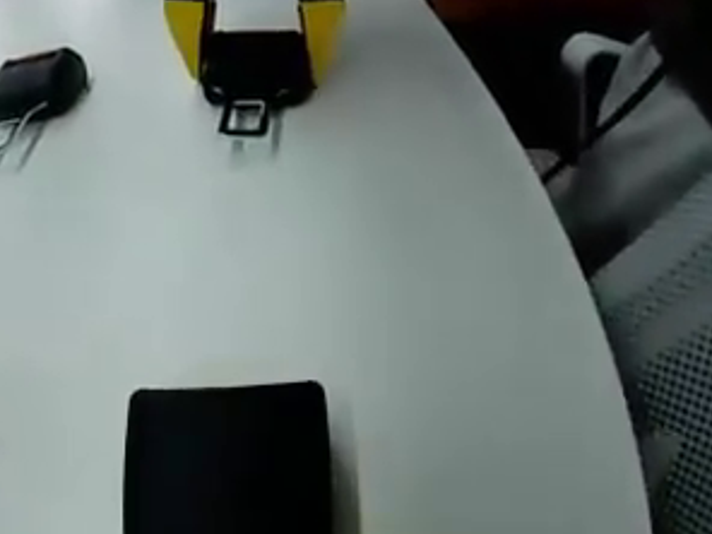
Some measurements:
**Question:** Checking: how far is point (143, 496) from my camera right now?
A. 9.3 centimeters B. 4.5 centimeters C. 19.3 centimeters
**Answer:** A. 9.3 centimeters

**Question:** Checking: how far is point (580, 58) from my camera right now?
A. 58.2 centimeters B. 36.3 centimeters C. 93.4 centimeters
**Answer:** A. 58.2 centimeters

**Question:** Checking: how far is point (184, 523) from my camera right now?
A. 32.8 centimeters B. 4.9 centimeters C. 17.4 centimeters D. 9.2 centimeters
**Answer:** D. 9.2 centimeters

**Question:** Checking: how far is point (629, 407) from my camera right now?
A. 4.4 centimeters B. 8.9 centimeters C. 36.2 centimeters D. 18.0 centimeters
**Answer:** D. 18.0 centimeters

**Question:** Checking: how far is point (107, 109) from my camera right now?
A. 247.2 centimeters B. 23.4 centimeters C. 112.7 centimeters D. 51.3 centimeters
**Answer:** B. 23.4 centimeters

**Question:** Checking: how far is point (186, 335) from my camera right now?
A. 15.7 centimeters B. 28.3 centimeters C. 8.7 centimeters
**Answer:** A. 15.7 centimeters

